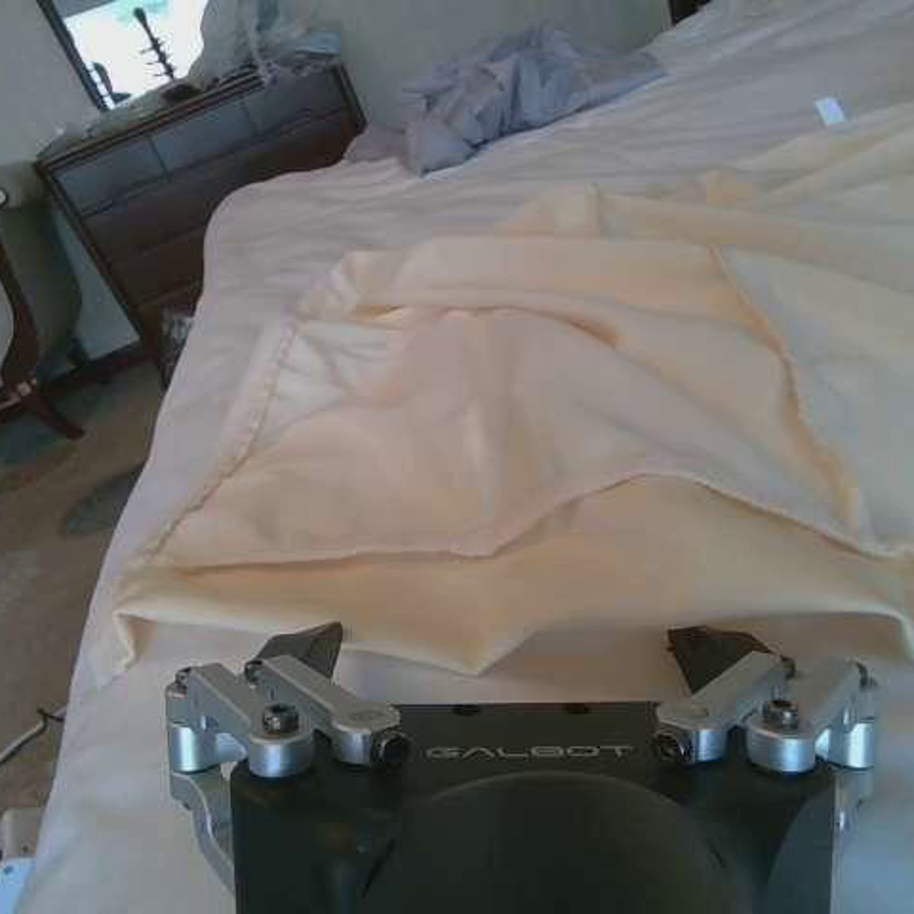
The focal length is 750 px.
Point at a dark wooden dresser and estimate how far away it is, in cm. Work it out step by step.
Pixel: (139, 189)
Opposite edges: (94, 259), (355, 102)
Size in the image = √((355 - 94)² + (259 - 102)²) = 305 px
Actual size ≈ 112.9 cm
Distance from the camera = focal length · actual size / size in the image = 750 · 112.9 / 305 = 277.6 cm
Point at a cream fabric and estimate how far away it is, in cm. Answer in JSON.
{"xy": [819, 334], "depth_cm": 24.6}
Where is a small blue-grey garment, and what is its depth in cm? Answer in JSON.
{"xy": [524, 80], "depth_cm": 101.8}
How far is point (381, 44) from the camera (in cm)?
316.2
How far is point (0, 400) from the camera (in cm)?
261.9
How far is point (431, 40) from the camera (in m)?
3.208
